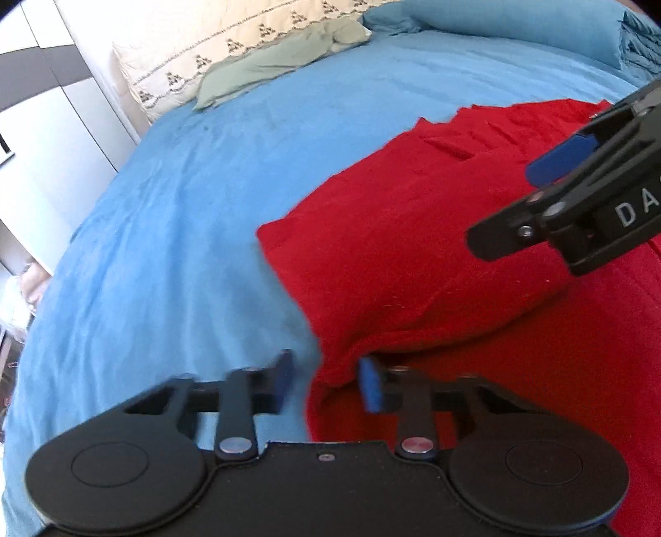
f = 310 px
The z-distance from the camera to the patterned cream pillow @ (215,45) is 38.1 inches.
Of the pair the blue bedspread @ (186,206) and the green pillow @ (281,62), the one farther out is the green pillow.
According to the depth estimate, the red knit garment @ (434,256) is 6.2 inches from the camera.
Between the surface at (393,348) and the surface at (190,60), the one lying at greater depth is the surface at (190,60).
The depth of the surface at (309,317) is 6.5 inches.
